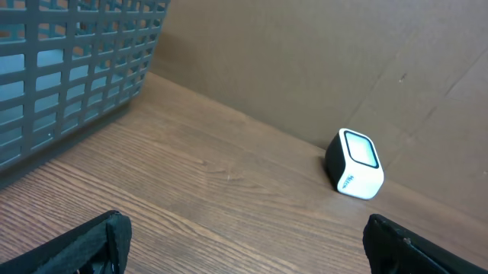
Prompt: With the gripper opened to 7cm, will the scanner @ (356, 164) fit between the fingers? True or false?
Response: False.

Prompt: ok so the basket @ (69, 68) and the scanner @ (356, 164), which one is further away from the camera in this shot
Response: The scanner.

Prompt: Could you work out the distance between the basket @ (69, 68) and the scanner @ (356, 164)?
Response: ~0.460m.

